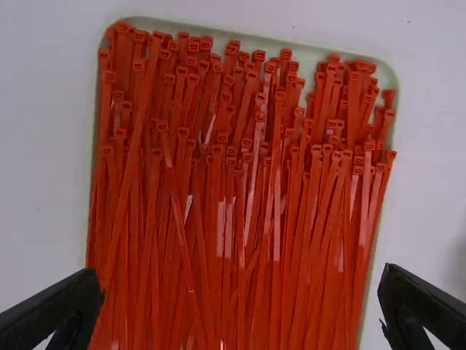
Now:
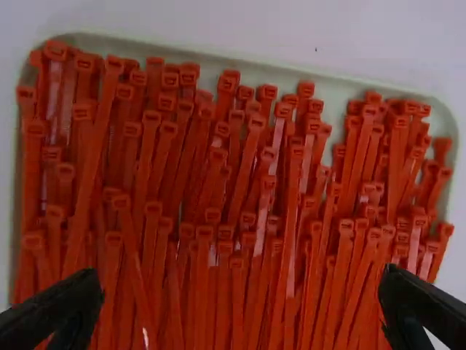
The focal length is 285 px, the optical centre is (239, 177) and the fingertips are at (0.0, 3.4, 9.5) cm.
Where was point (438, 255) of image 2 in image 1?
[386, 173]
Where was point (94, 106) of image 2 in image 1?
[145, 62]
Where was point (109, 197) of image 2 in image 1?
[154, 124]
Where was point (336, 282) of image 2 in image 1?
[311, 192]
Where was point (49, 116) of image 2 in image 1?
[116, 70]
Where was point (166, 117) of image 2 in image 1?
[191, 71]
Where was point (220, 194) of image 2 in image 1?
[228, 124]
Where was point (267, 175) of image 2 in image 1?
[259, 111]
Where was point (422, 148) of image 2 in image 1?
[372, 96]
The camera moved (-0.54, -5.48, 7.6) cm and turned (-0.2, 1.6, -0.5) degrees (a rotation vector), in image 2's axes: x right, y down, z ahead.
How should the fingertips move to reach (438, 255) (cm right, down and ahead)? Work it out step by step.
Same point in image 1: (386, 173)
Lens distortion: small
Without the rotation = (386, 173) rotated by (0.2, -1.6, 0.5) degrees = (376, 173)
Parallax in y = 173 - 255 = -82 px
Pixels from centre = 173 - 177 = -4 px
Depth = (focal length × move down - pixels from centre × move ahead) / parallax = (285 × (-5.48) - (-4) × 7.6) / (-82) = (-1561.8 - (-30.4)) / (-82) = -1531.4 / (-82) = 18.7 cm
Right of the camera ≈ 13.3 cm
Down from the camera ≈ 5.2 cm
Offset = (right, down, depth) - fingertips = (13.3, 5.2, 18.7) - (0.0, 3.4, 9.5) = (13.3, 1.8, 9.2) cm
If I closed now, would that point be between the fingertips? no
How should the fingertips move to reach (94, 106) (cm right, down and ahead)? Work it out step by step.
Same point in image 1: (145, 62)
Lens distortion: small
Without the rotation = (145, 62) rotated by (0.2, -1.6, 0.5) degrees = (137, 59)
Parallax in y = 59 - 106 = -47 px
Pixels from centre = 59 - 177 = -118 px
Depth = (focal length × move down - pixels from centre × move ahead) / parallax = (285 × (-5.48) - (-118) × 7.6) / (-47) = (-1561.8 - (-896.8)) / (-47) = -665 / (-47) = 14.1 cm
Right of the camera = (x - centre x) × depth / focal length = (94 - 239) × 14.1 / 285 = -7.2 cm
Down from the camera = (y - centre y) × depth / focal length = (106 - 177) × 14.1 / 285 = -3.5 cm
Offset = (right, down, depth) - fingertips = (-7.2, -3.5, 14.1) - (0.0, 3.4, 9.5) = (-7.2, -6.9, 4.6) cm
If I closed now, would that point be between the fingertips? no
